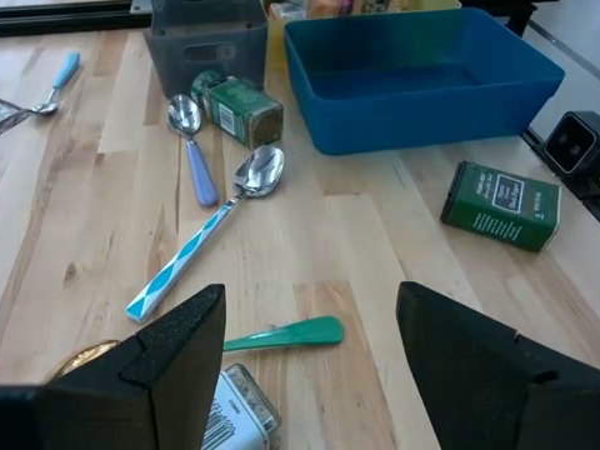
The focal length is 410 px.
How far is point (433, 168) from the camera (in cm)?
39.6
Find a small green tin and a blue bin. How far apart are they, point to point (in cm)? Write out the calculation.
Small green tin: at (501, 205), depth ≈ 31.5 cm
Blue bin: at (410, 79), depth ≈ 51.5 cm
Difference across the image ≈ 17.3 cm
Depth difference = 51.5 - 31.5 = 20.0 cm
Straight-line distance = √(difference across the image² + depth difference²) = √(17.3² + 20.0²) = 26.4 cm
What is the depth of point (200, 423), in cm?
8.3
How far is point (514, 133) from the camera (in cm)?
43.0
